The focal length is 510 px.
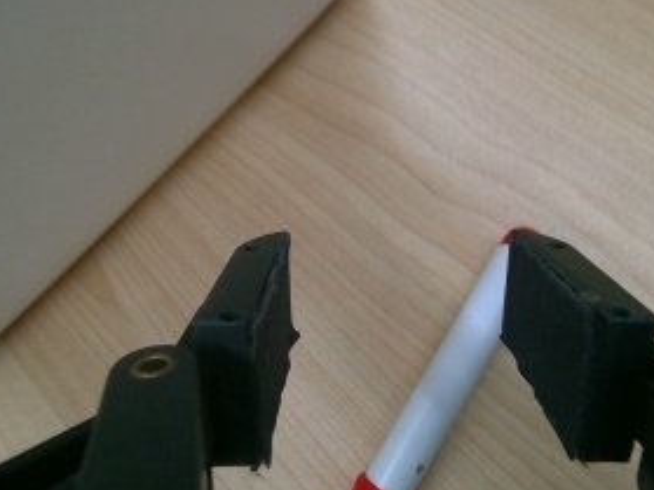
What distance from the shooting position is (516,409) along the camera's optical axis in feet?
0.512

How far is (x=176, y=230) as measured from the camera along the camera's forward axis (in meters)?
0.190

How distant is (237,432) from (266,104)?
146 millimetres

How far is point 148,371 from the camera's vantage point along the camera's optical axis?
0.069 meters

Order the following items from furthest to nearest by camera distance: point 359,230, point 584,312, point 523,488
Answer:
point 359,230 > point 523,488 > point 584,312

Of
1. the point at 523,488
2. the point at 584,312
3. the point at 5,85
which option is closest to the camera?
the point at 584,312

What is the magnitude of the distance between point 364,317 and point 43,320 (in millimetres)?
117

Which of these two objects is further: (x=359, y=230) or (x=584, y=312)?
(x=359, y=230)

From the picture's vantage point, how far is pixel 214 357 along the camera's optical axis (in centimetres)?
7.3

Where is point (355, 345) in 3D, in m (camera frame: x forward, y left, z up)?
(0.169, -0.010, -0.033)

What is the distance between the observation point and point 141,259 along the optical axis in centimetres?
18.9

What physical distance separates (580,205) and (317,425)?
0.114m

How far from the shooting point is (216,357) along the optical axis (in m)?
0.073

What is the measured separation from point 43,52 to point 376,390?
130 mm

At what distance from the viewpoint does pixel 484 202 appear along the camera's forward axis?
0.568 ft

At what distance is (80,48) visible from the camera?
0.410ft

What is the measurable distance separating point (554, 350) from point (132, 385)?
63mm

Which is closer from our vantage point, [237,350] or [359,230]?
[237,350]

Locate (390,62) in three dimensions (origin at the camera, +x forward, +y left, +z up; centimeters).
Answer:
(19.2, -2.4, 7.0)

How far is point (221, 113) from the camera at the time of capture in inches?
7.27

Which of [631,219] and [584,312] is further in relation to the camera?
[631,219]

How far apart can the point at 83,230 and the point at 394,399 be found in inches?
4.56

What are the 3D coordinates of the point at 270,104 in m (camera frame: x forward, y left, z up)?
(0.196, 0.021, 0.054)
